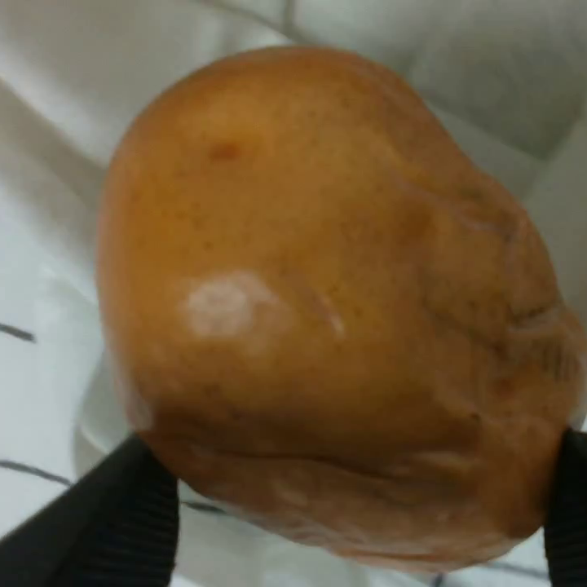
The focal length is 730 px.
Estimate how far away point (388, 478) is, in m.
0.093
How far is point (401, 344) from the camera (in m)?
0.087
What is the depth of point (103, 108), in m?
0.180
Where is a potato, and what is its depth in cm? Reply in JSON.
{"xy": [328, 310], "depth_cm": 8.4}
